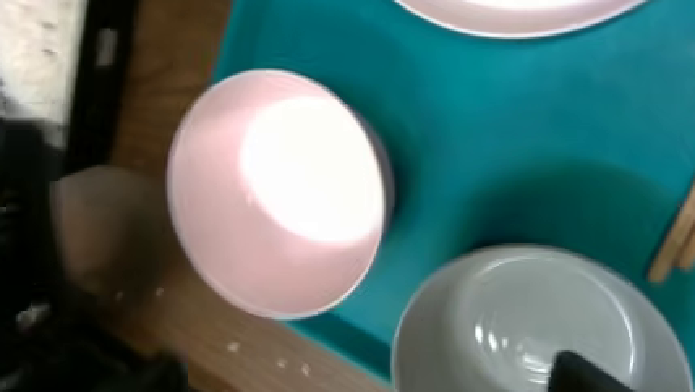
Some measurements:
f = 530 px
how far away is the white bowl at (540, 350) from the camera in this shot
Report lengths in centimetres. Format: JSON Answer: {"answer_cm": 25.5}
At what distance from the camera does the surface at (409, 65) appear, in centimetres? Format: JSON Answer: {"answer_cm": 26.5}
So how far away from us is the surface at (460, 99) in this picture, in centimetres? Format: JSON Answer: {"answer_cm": 25.7}
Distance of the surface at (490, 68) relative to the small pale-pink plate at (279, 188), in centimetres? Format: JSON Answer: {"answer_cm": 13.2}
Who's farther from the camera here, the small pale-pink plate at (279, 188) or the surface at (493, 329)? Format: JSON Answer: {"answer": "small pale-pink plate at (279, 188)"}
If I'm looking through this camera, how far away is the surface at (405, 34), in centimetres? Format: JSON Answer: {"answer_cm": 26.3}
